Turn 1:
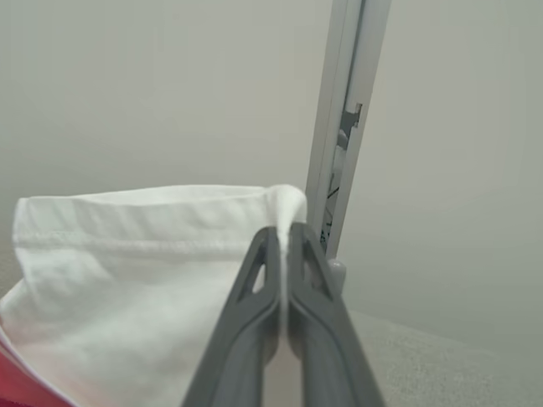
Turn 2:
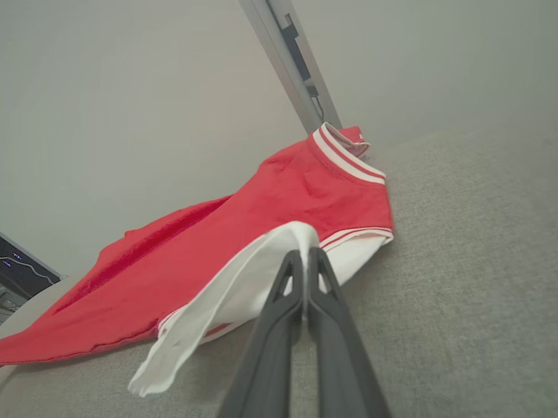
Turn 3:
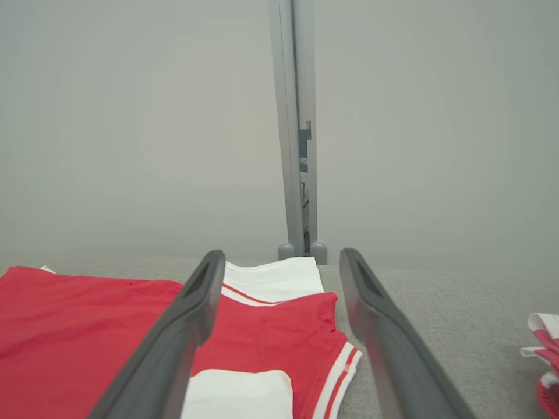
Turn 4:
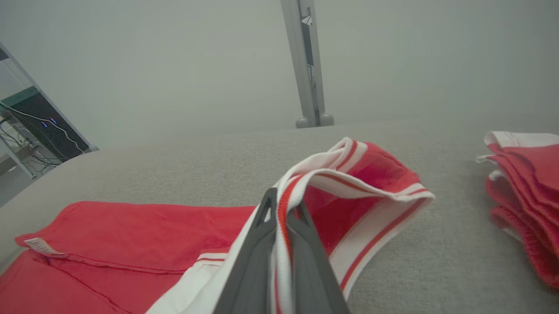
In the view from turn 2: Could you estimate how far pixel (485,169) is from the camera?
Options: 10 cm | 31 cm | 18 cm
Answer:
18 cm
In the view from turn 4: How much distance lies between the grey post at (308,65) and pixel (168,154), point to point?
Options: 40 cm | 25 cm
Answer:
40 cm
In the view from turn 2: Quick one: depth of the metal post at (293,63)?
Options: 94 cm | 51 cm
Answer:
51 cm
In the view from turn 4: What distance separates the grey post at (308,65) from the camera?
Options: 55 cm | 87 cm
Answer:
55 cm
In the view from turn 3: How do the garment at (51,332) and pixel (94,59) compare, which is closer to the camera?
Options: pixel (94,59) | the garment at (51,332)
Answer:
the garment at (51,332)
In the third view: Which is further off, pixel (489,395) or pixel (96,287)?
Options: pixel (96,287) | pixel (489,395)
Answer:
pixel (96,287)
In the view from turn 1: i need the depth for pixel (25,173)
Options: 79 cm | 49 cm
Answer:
79 cm
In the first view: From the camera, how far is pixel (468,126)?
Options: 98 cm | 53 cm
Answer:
53 cm
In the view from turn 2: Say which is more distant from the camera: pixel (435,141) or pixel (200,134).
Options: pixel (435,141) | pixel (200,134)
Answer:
pixel (200,134)
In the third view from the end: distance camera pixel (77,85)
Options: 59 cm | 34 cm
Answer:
59 cm
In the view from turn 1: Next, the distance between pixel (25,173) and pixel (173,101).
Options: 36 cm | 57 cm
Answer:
36 cm
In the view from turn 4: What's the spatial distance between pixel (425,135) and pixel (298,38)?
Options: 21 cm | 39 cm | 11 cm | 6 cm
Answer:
39 cm
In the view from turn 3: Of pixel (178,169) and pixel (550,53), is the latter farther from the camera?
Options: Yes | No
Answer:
No
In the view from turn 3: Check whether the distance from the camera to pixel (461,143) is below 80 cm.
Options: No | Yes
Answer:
Yes
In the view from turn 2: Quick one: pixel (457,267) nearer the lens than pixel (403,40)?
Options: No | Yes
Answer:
Yes
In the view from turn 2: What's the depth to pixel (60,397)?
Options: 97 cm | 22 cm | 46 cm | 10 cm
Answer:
22 cm
